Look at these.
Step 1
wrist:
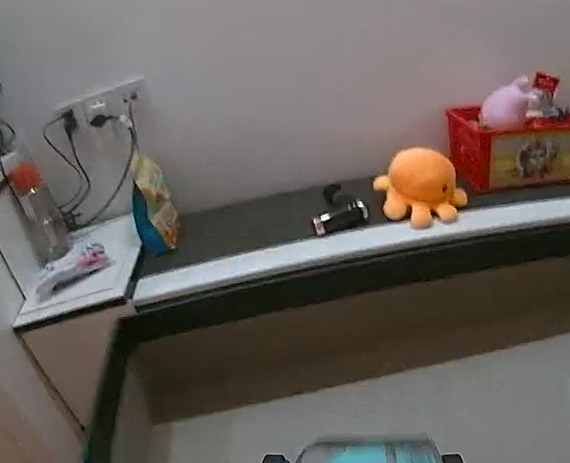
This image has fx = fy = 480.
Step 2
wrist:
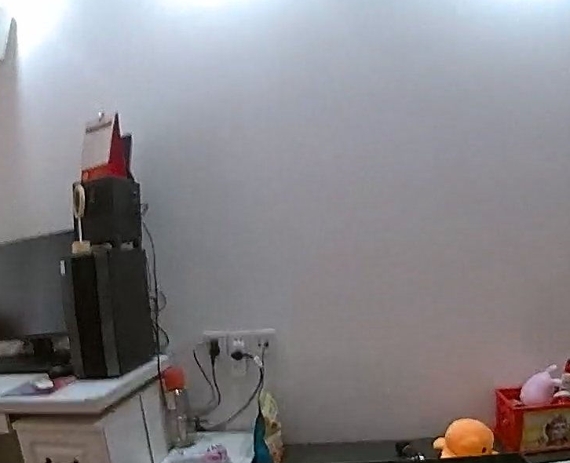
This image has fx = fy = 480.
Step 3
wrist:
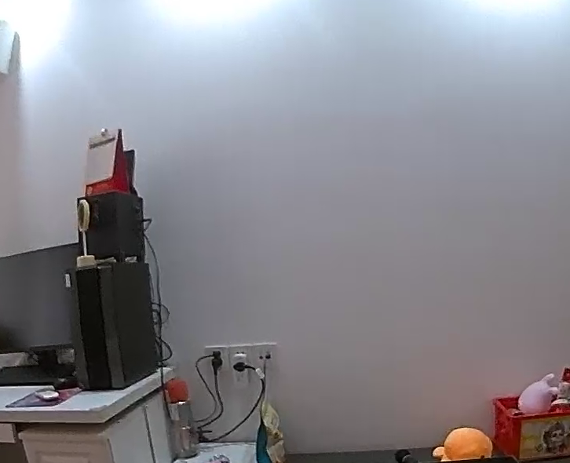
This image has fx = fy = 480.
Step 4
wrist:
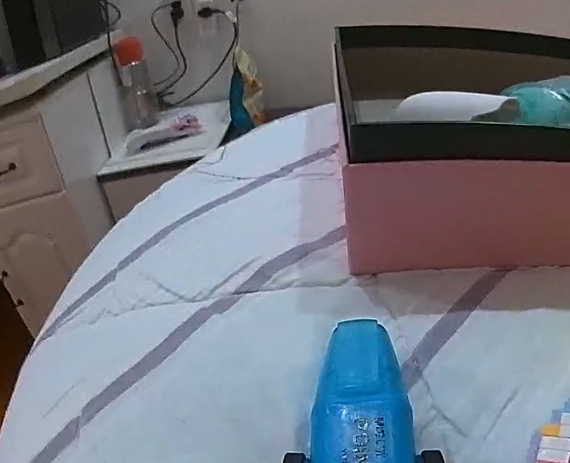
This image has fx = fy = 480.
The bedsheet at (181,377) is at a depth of fourteen centimetres.
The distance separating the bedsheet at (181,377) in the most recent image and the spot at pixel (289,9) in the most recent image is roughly one hundred twenty-seven centimetres.
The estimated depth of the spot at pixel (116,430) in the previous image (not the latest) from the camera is one hundred twelve centimetres.
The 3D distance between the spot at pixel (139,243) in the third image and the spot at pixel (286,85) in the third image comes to seventy-two centimetres.
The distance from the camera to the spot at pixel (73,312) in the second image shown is one hundred twenty-eight centimetres.
